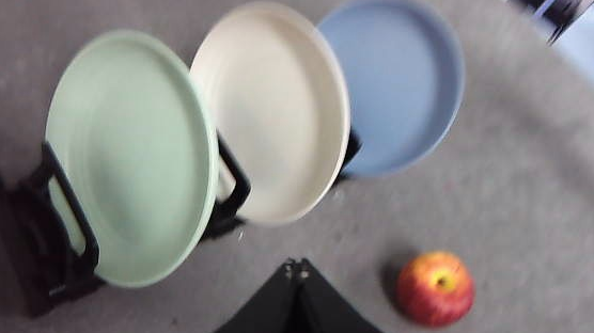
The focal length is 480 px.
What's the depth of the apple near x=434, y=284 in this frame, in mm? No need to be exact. approx. 481mm
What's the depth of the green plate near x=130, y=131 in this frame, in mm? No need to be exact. approx. 400mm
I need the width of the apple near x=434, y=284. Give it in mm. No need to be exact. approx. 77mm
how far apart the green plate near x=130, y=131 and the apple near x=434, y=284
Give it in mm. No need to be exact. approx. 319mm
